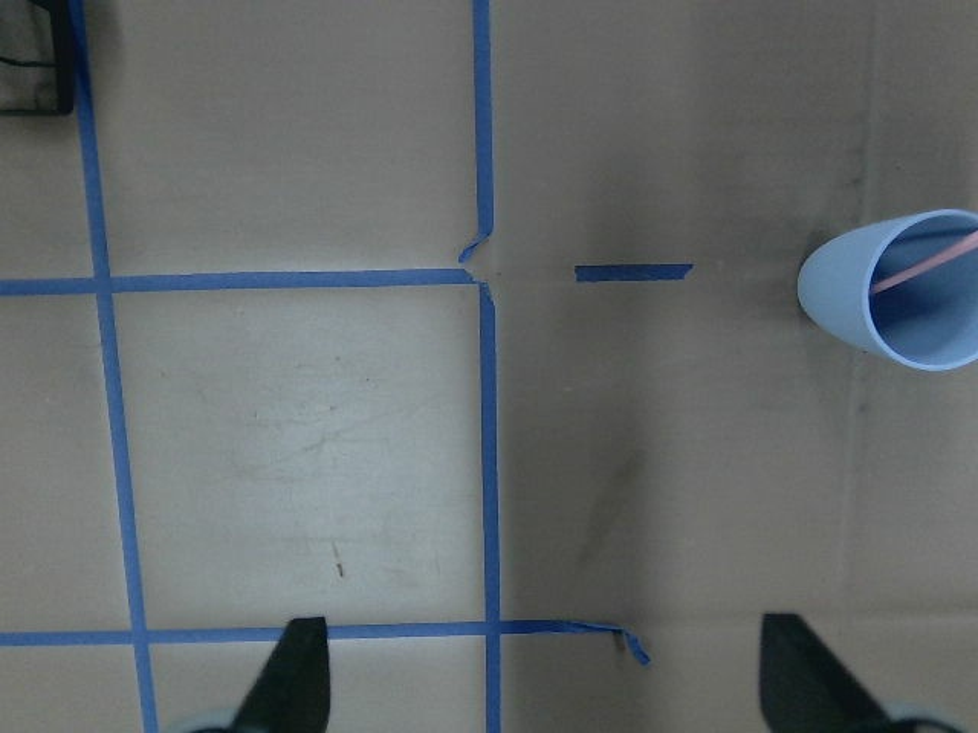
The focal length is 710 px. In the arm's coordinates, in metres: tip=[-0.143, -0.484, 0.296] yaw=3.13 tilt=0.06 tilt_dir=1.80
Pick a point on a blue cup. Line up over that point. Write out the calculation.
Blue cup: pixel (919, 324)
Where the gripper would land: (506, 384)
Gap right in the image ≈ 0.238 m
Gap up in the image ≈ 0.042 m
Image right, in the arm's axes = (cos(yaw), sin(yaw)) = (cos(3.13), sin(3.13)) = (-1.000, 0.012)
Image up, in the arm's axes = (-sin(yaw), cos(yaw)) = (-0.012, -1.000)
Move = gap right × image right + gap up × image up = 0.238 × (-1.000, 0.012) + 0.042 × (-0.012, -1.000) = (-0.239, -0.039) m
Goal = tip + move = (-0.143, -0.484) + (-0.239, -0.039) = (-0.382, -0.523) m
Length of the move = √((-0.239)² + (-0.039)²) = 0.242 m
Lined up already (within 0.02 m)? 0.242 ≥ 0.02, so no
